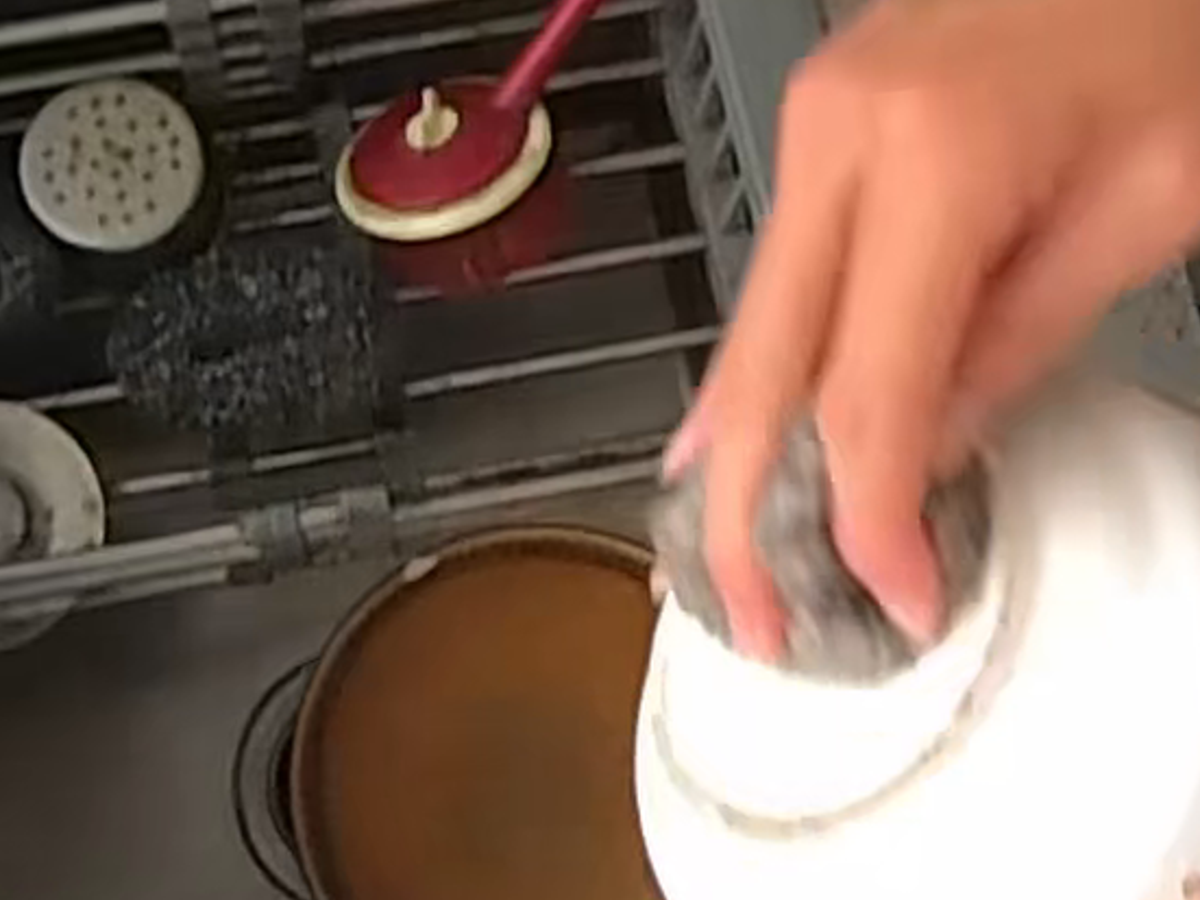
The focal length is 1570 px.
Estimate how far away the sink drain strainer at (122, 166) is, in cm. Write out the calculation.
Endpoints: (16, 166), (206, 166)
True span ≈ 6.5 cm
Span in the image = 206 - 16 = 190 px
Depth = focal length · true span / span in the image = 1570 · 6.5 / 190 = 53.7 cm
